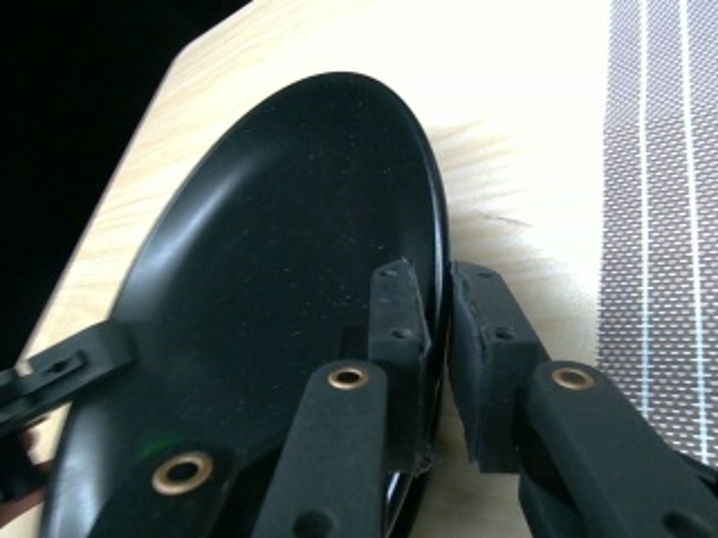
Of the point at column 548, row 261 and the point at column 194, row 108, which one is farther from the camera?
That would be the point at column 194, row 108.
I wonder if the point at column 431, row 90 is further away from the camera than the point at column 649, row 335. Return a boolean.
True
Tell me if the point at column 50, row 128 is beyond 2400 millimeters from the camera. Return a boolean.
False
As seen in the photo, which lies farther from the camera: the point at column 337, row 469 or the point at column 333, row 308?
The more distant is the point at column 333, row 308.
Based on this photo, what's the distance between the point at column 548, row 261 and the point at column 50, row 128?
Somewhere around 1193 millimeters.
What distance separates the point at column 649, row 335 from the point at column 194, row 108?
roughly 438 millimeters
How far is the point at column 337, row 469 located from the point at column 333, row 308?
roughly 130 millimeters
